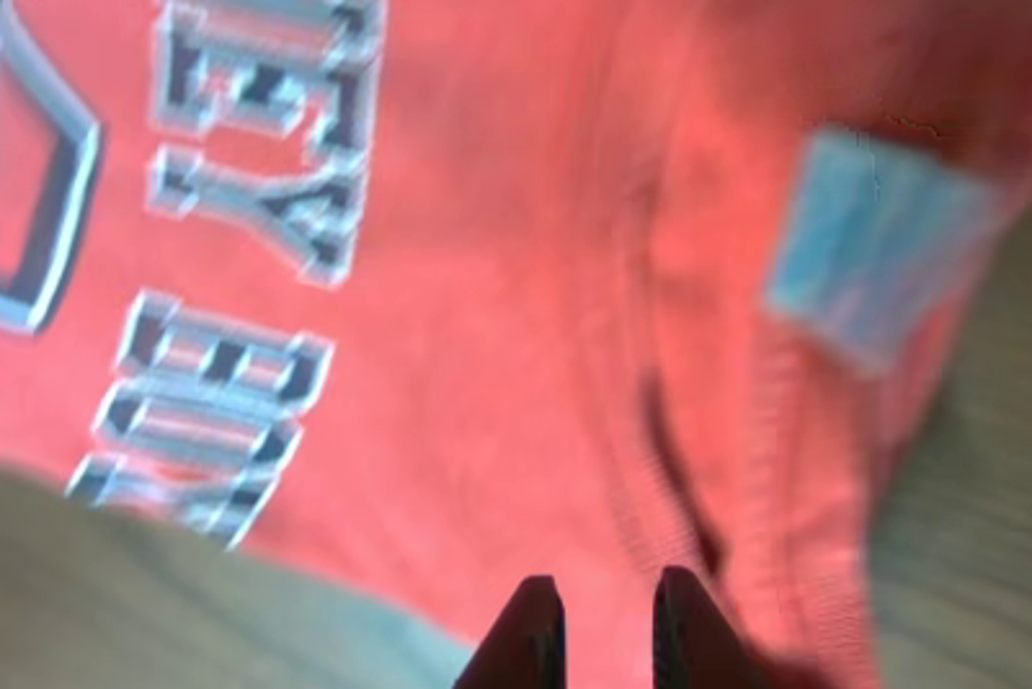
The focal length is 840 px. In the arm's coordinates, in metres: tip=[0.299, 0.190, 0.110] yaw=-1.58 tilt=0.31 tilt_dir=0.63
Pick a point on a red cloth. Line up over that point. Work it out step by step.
Red cloth: pixel (592, 256)
Going straight down, the gripper lands at: (687, 414)
Error right in the picture ≈ -0.022 m
Error up in the picture ≈ 0.035 m
Picture right, in the arm's axes = (cos(yaw), sin(yaw)) = (cos(-1.58), sin(-1.58)) = (-0.009, -1.000)
Picture up, in the arm's axes = (-sin(yaw), cos(yaw)) = (1.000, -0.009)
Move = error right × picture right + error up × picture up = -0.022 × (-0.009, -1.000) + 0.035 × (1.000, -0.009) = (0.035, 0.022) m
Target = tip + move = (0.299, 0.190) + (0.035, 0.022) = (0.334, 0.212) m
Length of the move = √(0.035² + 0.022²) = 0.041 m
Lined up already (within 0.02 m)? 0.041 ≥ 0.02, so no
